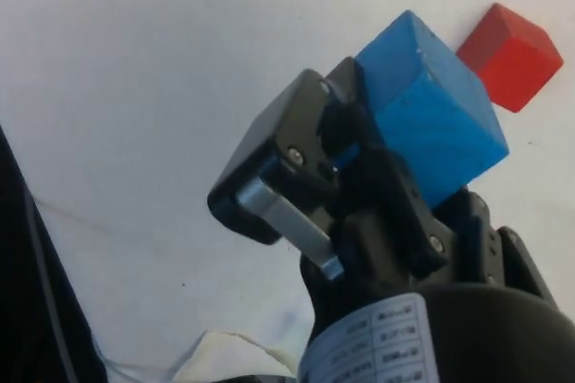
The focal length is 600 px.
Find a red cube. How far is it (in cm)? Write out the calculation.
Position in the image: (510, 55)
Edges: (475, 27), (543, 88)
Span in pixels = sqrt((543 - 475)^2 + (88 - 27)^2) = 91 px
Actual span: about 6.7 cm
Distance from the camera = focal length * actual span / span in pixels = 600 * 6.7 / 91 = 44.2 cm
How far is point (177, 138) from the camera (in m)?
0.536
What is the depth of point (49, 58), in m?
0.483
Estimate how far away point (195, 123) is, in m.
0.525
